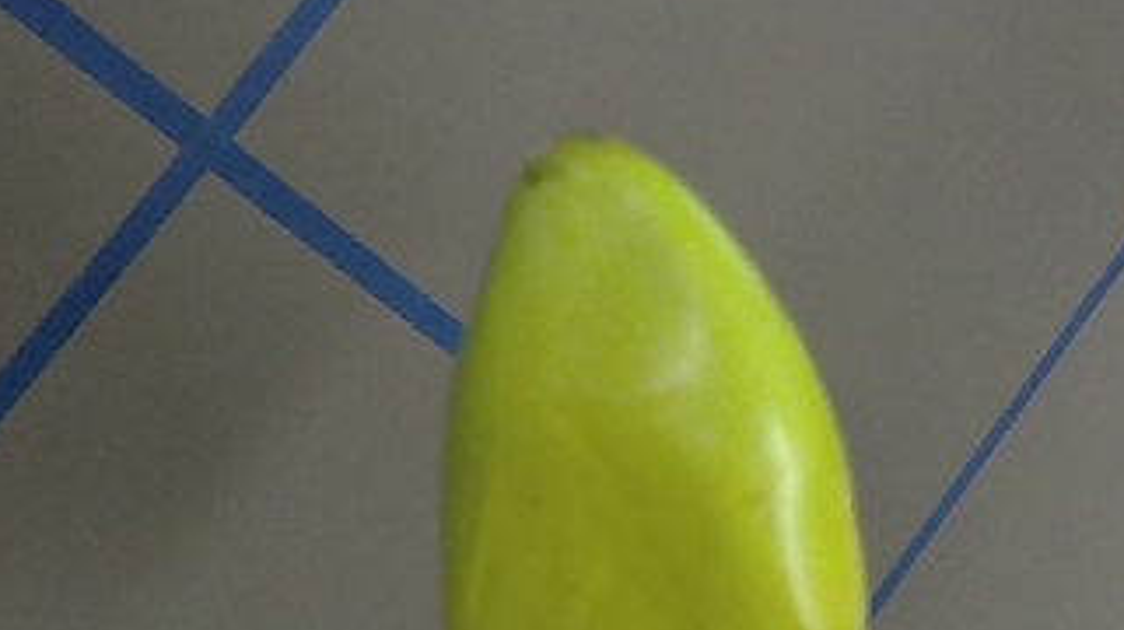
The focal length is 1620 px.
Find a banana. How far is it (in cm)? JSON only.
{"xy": [653, 519], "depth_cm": 15.5}
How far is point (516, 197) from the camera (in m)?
0.189
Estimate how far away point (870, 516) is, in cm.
65.8
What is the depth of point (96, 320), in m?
0.429
